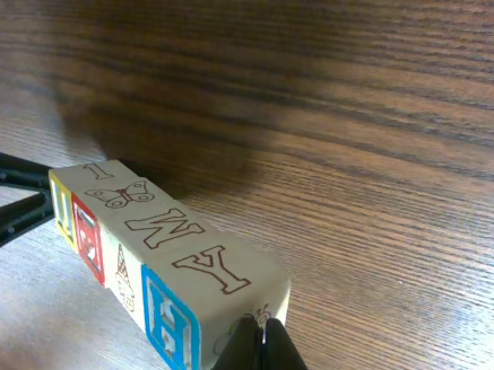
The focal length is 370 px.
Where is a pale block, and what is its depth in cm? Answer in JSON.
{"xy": [214, 281], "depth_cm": 9.6}
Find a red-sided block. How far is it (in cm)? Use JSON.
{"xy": [86, 220], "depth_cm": 13.4}
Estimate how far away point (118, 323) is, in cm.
23.2
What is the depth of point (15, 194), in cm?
23.2
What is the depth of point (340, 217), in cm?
14.0
